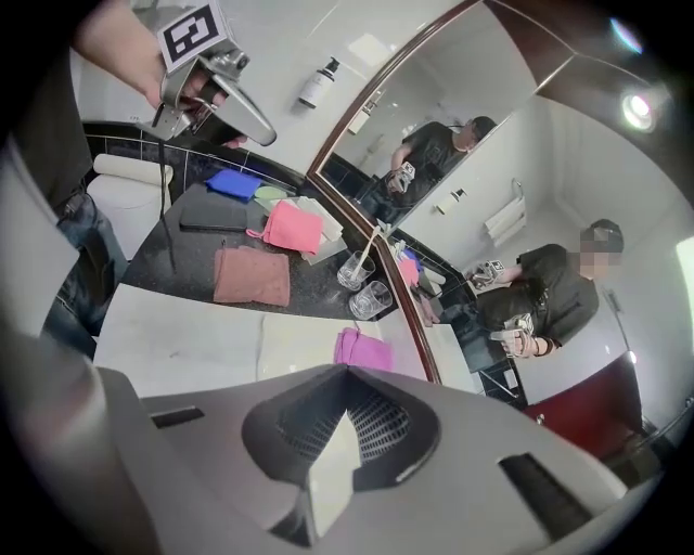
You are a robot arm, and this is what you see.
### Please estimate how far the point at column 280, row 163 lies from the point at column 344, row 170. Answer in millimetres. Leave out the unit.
1299

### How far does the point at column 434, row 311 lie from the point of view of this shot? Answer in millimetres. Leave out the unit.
771

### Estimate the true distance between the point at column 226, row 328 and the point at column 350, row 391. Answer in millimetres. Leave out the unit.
257

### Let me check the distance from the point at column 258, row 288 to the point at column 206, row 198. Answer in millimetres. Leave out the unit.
327

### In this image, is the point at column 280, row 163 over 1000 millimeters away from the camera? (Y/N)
N.

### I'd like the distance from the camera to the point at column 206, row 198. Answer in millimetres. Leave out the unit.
336

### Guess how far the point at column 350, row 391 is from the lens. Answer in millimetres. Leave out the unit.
99

